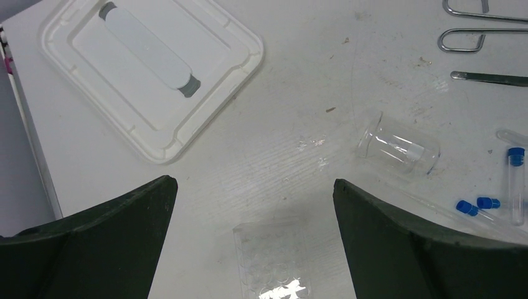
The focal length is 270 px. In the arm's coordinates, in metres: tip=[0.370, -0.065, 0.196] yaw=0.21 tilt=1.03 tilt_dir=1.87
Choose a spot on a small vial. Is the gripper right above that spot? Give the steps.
Small vial: pixel (515, 152)
Spot straight below the gripper: (280, 186)
Offset right in the picture ≈ 0.260 m
Offset up in the picture ≈ 0.040 m
Picture right, in the arm's axes = (cos(yaw), sin(yaw)) = (cos(0.21), sin(0.21)) = (0.978, 0.208)
Picture up, in the arm's axes = (-sin(yaw), cos(yaw)) = (-0.208, 0.978)
Move = offset right × picture right + offset up × picture up = 0.260 × (0.978, 0.208) + 0.040 × (-0.208, 0.978) = (0.246, 0.093) m
New position = tip + move = (0.370, -0.065) + (0.246, 0.093) = (0.616, 0.028) m
Length of the move = √(0.246² + 0.093²) = 0.263 m
Lined up (within 0.02 m)? 0.263 ≥ 0.02, so no
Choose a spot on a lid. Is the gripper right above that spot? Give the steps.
Lid: pixel (158, 57)
Spot straight below the gripper: (280, 186)
Offset right in the picture ≈ -0.170 m
Offset up in the picture ≈ 0.177 m
Picture right, in the arm's axes = (cos(yaw), sin(yaw)) = (cos(0.21), sin(0.21)) = (0.978, 0.208)
Picture up, in the arm's axes = (-sin(yaw), cos(yaw)) = (-0.208, 0.978)
Move = offset right × picture right + offset up × picture up = -0.170 × (0.978, 0.208) + 0.177 × (-0.208, 0.978) = (-0.203, 0.138) m
New position = tip + move = (0.370, -0.065) + (-0.203, 0.138) = (0.167, 0.073) m
Length of the move = √((-0.203)² + 0.138²) = 0.245 m
Lined up (within 0.02 m)? 0.245 ≥ 0.02, so no
